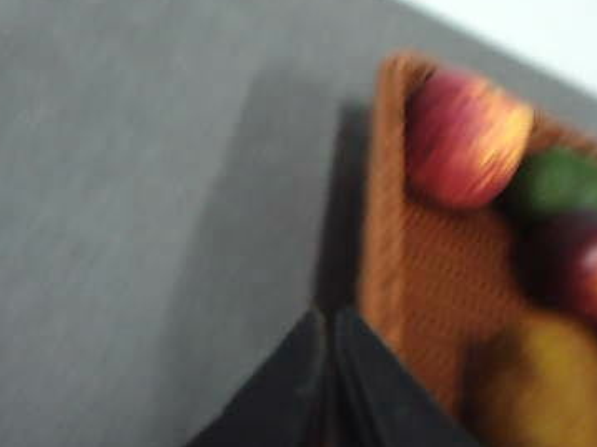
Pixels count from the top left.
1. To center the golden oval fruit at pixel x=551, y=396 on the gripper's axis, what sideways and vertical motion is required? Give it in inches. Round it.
right by 3 in; down by 5 in
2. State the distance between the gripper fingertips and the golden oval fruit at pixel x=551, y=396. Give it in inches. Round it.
roughly 8 in
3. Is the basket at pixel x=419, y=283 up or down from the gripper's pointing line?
down
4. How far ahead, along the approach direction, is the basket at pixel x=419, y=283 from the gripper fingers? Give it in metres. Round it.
roughly 0.22 m
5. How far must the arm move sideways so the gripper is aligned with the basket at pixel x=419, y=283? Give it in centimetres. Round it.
right by 4 cm
